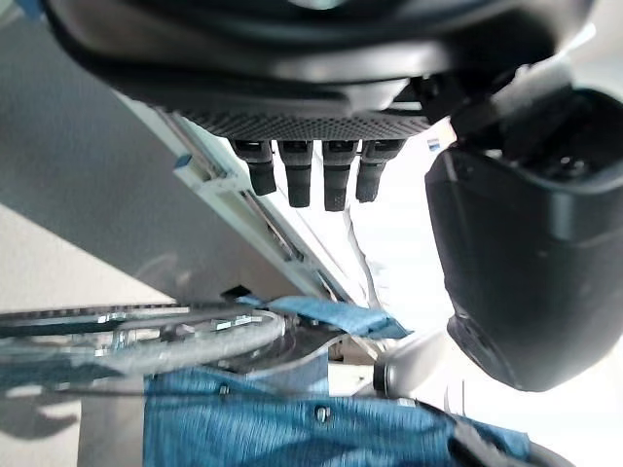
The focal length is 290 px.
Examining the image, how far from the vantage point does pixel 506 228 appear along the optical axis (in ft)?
0.200

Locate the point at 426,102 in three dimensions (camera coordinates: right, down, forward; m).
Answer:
(0.021, -0.029, 0.060)

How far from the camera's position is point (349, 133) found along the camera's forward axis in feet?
0.247

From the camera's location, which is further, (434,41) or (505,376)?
(505,376)

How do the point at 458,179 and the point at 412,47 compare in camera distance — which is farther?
the point at 458,179

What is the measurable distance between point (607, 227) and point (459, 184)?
2.7 centimetres

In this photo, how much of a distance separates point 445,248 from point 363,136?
0.120 ft

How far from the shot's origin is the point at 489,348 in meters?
0.084

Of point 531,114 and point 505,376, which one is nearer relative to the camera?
point 531,114

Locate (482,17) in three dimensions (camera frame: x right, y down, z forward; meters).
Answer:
(0.022, -0.032, 0.042)

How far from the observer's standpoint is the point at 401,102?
0.202 ft

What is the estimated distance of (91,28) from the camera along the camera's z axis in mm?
45

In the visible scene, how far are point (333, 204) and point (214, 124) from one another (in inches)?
4.29

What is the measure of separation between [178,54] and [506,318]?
0.288 feet

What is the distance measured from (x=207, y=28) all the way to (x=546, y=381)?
108mm

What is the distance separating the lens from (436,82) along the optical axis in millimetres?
56

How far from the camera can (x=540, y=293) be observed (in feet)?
0.207

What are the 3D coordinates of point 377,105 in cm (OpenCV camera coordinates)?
(1.1, -2.8, 6.1)

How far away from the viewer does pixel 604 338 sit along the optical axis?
0.068m

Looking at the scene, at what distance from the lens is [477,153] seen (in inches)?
2.42
